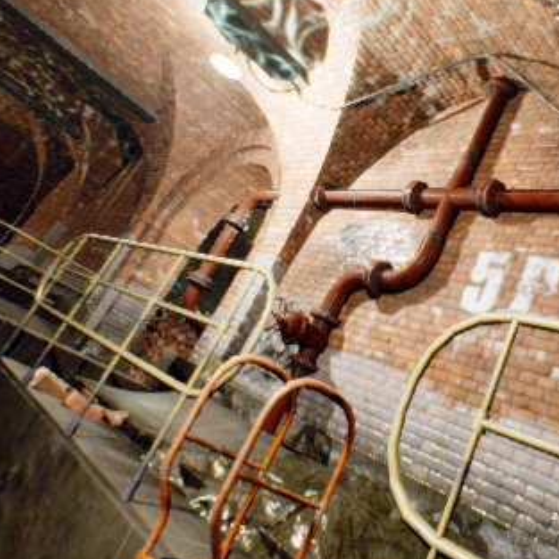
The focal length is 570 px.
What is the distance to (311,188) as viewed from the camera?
24.0 ft

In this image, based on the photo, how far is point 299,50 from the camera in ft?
22.4

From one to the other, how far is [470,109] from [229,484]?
17.9 feet

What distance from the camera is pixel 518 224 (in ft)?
16.3

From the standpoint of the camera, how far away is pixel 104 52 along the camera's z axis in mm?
10198

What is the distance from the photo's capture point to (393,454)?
2094 millimetres

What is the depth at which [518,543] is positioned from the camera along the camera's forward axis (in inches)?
147

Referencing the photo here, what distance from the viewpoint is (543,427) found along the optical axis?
4.01 metres

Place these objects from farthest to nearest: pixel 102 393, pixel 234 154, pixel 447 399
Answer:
pixel 234 154 → pixel 102 393 → pixel 447 399

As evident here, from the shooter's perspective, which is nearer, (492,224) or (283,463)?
(283,463)

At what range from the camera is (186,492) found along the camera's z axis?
160 inches

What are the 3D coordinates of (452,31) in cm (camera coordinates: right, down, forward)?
(183, -263, 552)

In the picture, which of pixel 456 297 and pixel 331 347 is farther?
pixel 331 347

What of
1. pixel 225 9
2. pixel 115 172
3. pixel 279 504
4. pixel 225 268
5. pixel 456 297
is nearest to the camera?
pixel 279 504

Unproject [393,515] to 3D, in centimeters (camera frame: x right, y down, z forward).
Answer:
(85, 162, 430)

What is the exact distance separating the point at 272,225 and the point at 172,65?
3900 millimetres

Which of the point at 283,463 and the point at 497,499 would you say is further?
the point at 283,463

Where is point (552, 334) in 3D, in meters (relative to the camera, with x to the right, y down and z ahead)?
(2.11, 0.42, 4.26)

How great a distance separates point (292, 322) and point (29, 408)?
7.65ft

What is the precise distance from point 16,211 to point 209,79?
12.2 metres

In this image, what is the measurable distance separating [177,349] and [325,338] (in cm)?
826

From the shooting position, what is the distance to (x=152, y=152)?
11.9m

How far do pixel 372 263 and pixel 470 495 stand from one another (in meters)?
2.37
